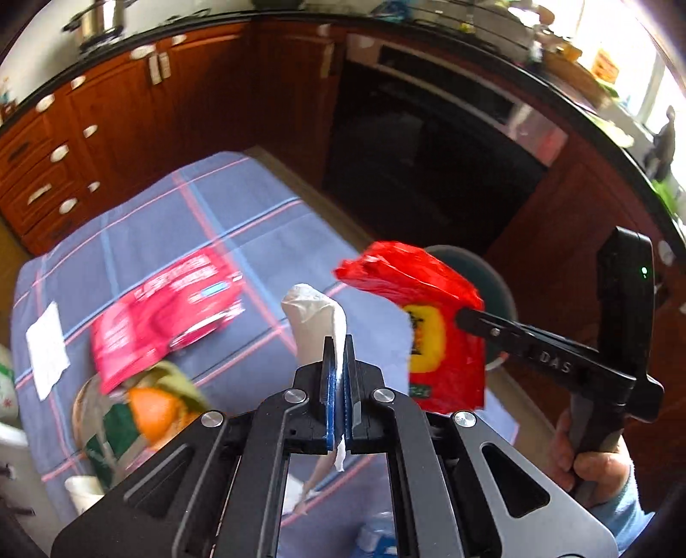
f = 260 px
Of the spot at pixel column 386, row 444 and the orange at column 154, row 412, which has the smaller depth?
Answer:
the spot at pixel column 386, row 444
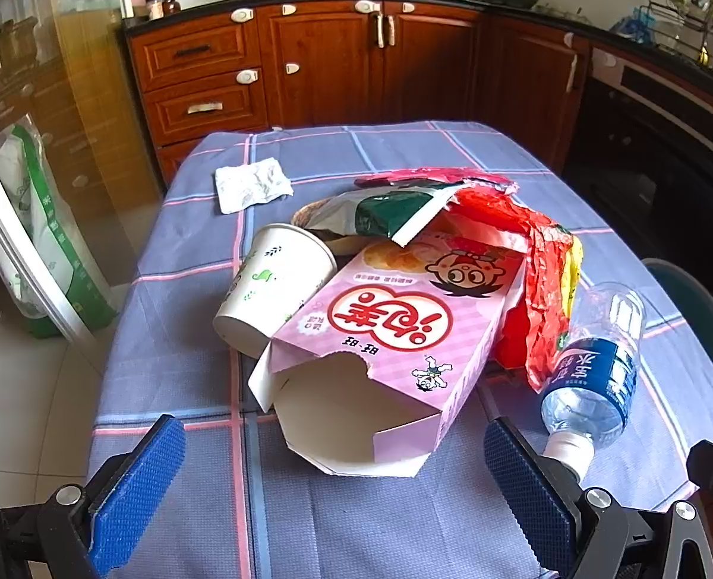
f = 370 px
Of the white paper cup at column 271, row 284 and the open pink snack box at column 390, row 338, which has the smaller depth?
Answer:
the open pink snack box
